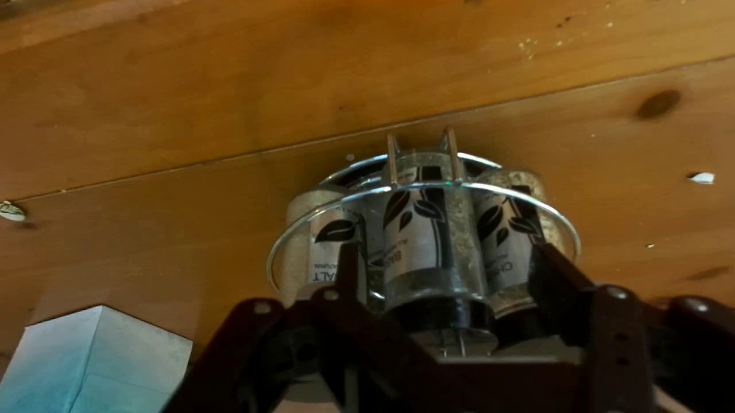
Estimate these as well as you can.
What's the depth of pixel (512, 76) in this frame? Tell me briefly. Depth: 0.186 m.
Distance of pixel (251, 205) from the lens? Answer in a sentence. I'd say 0.258 m.
Guess how far pixel (541, 396) is from the lens. Answer in a sentence. The camera is 0.085 m from pixel (541, 396).
